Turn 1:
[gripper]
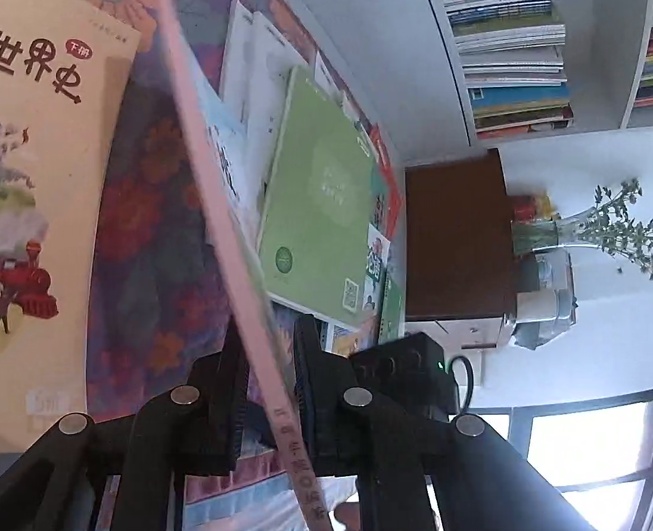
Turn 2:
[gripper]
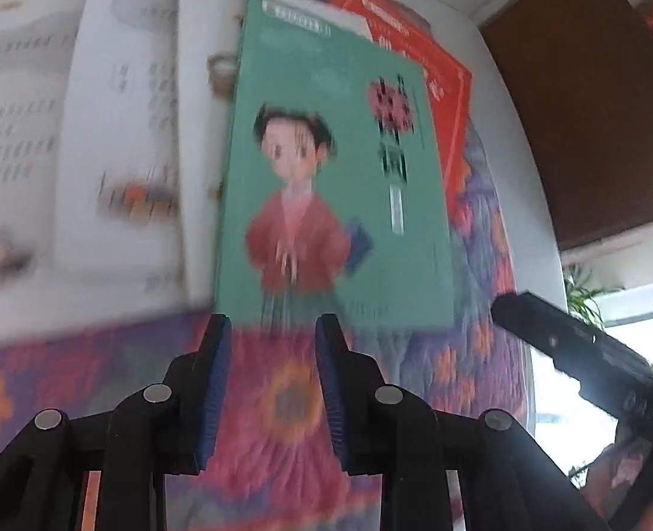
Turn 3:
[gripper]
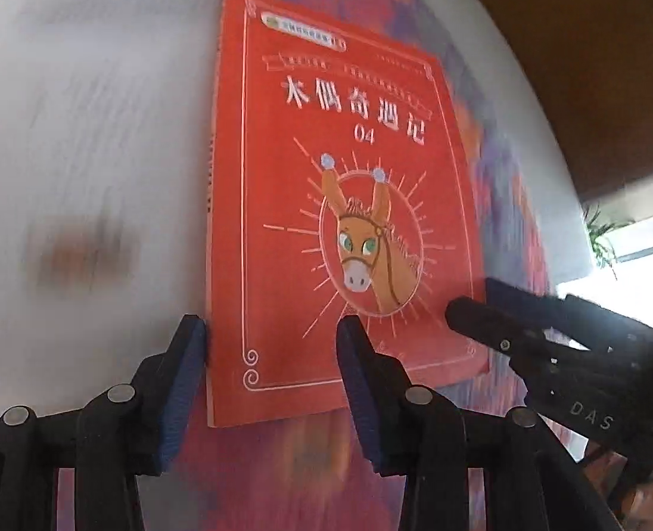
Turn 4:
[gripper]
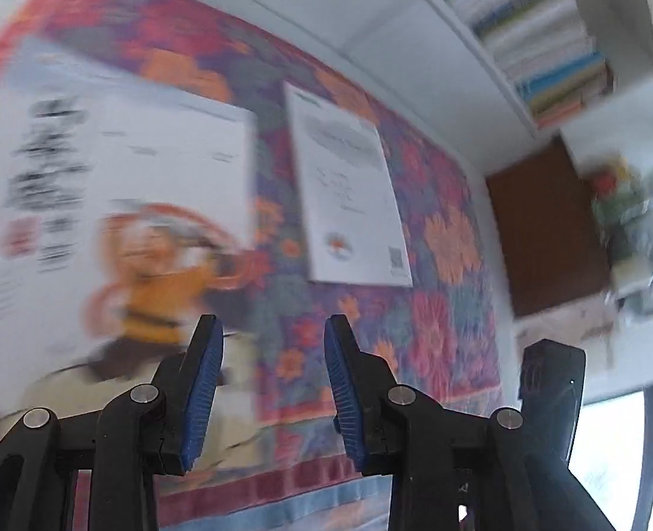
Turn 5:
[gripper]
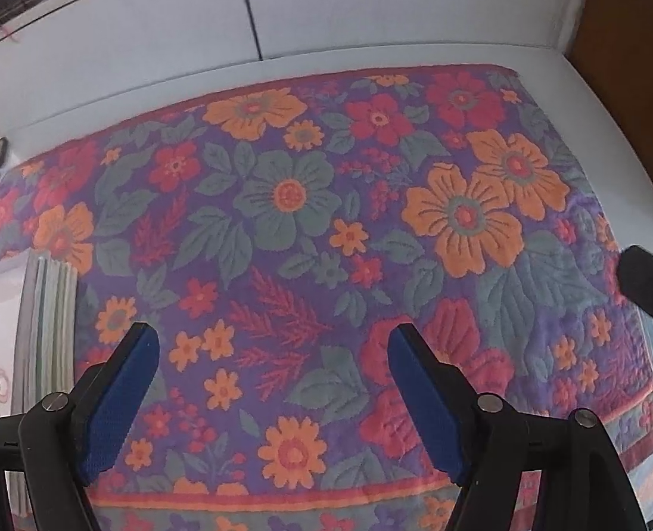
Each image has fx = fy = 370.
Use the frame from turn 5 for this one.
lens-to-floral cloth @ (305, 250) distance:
12 in.
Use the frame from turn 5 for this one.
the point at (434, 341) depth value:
10 in.
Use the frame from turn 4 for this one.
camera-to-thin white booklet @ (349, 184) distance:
15 in.
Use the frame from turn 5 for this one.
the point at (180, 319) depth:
11 in.
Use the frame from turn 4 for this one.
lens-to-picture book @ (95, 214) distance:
7 in.
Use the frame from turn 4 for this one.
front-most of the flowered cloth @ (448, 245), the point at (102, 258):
The point at (102, 258).
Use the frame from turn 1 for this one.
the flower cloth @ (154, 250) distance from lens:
7 in.
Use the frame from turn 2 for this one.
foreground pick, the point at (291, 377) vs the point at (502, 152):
The point at (291, 377).
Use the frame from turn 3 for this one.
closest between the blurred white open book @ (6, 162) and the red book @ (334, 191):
The blurred white open book.
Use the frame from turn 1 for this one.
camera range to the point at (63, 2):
5 in.
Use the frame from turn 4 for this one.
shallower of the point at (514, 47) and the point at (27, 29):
The point at (27, 29).
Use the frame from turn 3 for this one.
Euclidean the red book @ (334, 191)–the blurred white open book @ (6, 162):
6 in.
